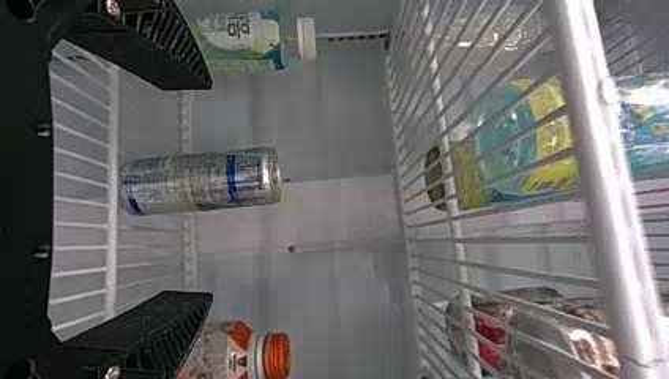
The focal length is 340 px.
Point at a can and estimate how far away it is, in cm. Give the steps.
Location: (182, 183)
Opposite edges: (120, 189), (279, 174)
Span in the image = √((279 - 120)² + (189 - 174)²) = 160 px
Actual span ≈ 13.4 cm
Distance from the camera = focal length · actual span / span in the image = 340 · 13.4 / 160 = 28.5 cm
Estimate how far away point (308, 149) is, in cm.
47.3
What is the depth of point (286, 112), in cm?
48.0
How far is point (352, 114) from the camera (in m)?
0.48
